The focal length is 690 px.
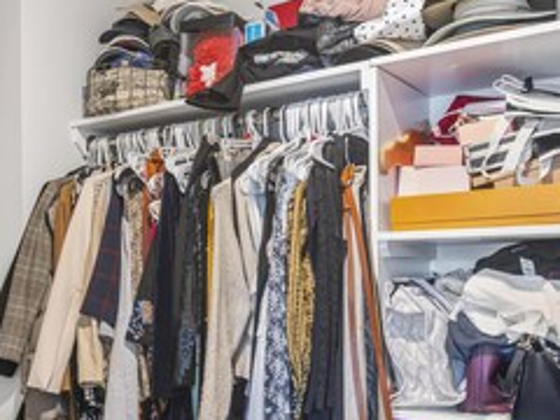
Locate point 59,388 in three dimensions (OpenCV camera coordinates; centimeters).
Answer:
(-62, 50, 185)

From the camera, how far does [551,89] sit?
173 cm

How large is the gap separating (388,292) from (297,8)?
943 mm

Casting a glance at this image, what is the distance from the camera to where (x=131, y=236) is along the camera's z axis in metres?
1.92

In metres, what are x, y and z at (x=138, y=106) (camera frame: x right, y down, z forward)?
(-0.44, -0.31, 2.10)

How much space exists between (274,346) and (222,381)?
0.16 m

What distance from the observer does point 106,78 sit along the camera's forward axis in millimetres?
2135

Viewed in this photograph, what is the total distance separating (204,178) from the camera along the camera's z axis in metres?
1.86

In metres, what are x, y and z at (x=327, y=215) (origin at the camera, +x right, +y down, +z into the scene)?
(0.10, 0.02, 1.68)

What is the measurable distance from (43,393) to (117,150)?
791 mm

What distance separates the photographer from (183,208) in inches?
72.1

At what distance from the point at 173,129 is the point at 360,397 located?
97 centimetres

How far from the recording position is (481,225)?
5.42 feet

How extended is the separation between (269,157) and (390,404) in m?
0.68

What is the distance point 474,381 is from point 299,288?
443 millimetres

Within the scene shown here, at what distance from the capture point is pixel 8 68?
209cm

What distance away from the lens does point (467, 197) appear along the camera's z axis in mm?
1667

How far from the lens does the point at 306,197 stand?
1.71 metres
